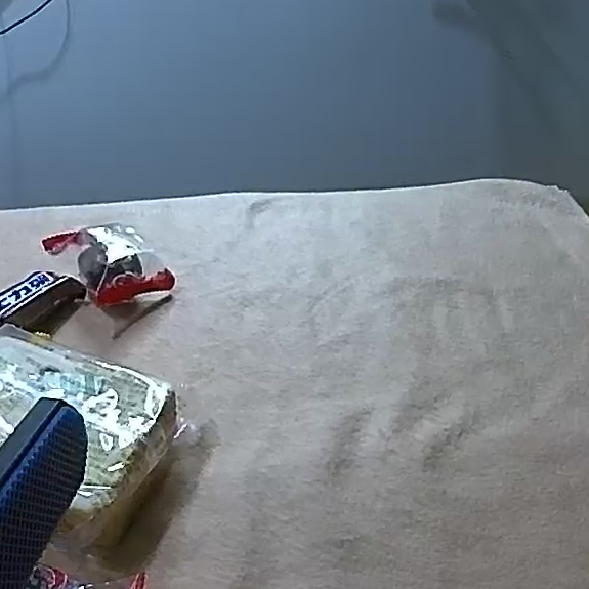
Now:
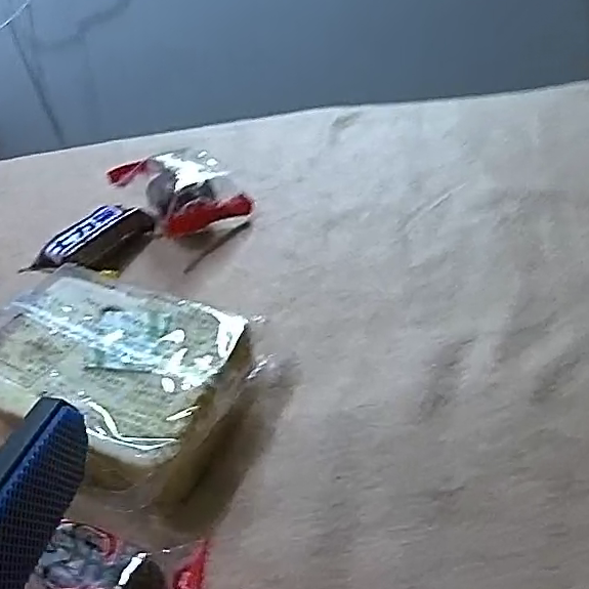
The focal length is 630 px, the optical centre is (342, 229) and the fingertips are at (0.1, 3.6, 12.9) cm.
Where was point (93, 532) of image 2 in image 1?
[41, 566]
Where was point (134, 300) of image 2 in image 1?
[72, 363]
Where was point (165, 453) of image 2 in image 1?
[103, 499]
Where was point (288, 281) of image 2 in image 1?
[206, 353]
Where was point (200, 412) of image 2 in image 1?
[133, 465]
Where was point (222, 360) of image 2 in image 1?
[152, 420]
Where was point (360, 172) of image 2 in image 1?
[272, 257]
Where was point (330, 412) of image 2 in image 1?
[245, 471]
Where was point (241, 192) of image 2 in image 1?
[165, 268]
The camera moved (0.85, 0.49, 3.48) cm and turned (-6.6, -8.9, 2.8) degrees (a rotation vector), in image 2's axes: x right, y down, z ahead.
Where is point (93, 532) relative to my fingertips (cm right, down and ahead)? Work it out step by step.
Match in image 1: (41, 566)
Lens distortion: too large to triangulate
Estimated depth ≈ 18.0 cm
Right of the camera ≈ -8.3 cm
Down from the camera ≈ 10.1 cm
From the fingertips = (right, down, depth) − fingertips = (-8.3, 10.1, 18.0) − (0.1, 3.6, 12.9) = (-8.4, 6.5, 5.1) cm
Is that point where the fingertips would close? no
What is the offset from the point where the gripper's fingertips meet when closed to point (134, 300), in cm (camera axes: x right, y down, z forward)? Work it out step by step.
Match in image 1: (72, 363)
Lens distortion: too large to triangulate
Estimated depth ≈ 25.5 cm
Right of the camera ≈ -8.8 cm
Down from the camera ≈ 3.0 cm
From the fingertips = (right, down, depth) − fingertips = (-8.8, 3.0, 25.5) − (0.1, 3.6, 12.9) = (-8.9, -0.6, 12.6) cm
Is that point where the fingertips would close? no
